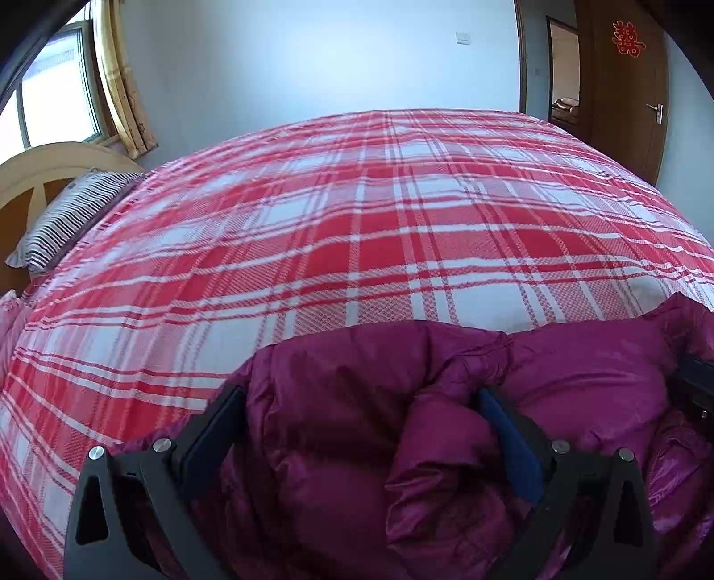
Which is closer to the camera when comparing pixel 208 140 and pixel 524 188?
pixel 524 188

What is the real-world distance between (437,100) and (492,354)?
193.8cm

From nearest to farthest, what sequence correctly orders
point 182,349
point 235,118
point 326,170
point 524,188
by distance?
point 182,349 < point 524,188 < point 326,170 < point 235,118

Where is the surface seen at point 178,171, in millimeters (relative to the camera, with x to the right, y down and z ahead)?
(-560, -421, 636)

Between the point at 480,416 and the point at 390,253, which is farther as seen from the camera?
the point at 390,253

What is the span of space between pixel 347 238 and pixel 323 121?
72.5 centimetres

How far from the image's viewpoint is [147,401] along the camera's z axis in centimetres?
13.2

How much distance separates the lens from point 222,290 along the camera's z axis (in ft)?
0.630

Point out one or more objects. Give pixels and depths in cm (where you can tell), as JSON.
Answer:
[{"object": "brown door", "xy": [625, 89]}, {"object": "yellow curtain", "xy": [120, 84]}, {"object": "striped pillow", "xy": [72, 219]}, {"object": "shiny magenta puffer jacket", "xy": [446, 401], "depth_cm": 9.6}, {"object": "wooden headboard", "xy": [40, 164]}]

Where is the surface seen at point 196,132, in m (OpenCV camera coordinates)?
(-1.182, -1.266, 1.430)

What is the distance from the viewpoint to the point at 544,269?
153mm

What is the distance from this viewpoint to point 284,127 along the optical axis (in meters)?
0.725

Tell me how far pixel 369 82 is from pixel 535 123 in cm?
125.6

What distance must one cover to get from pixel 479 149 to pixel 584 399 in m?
0.402

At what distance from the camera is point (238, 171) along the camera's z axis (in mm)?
411

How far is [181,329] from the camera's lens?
0.171 metres

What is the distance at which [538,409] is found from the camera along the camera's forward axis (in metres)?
0.091

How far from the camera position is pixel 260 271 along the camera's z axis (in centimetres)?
19.7
